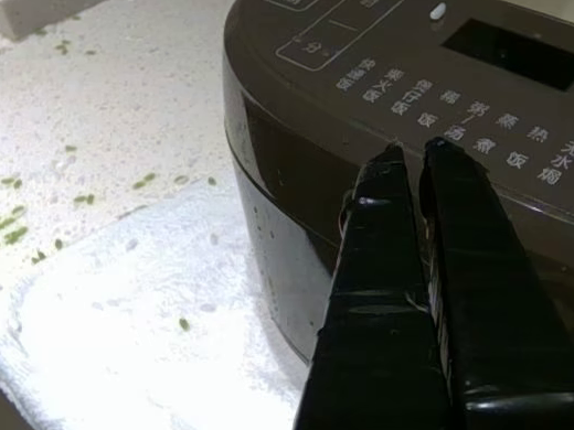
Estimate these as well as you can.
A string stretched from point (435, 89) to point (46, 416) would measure 26.2 centimetres.
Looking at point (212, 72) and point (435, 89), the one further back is point (212, 72).
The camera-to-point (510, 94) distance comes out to 18.8 centimetres.
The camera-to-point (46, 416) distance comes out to 35.9 centimetres.
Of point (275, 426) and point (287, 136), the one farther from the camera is point (275, 426).
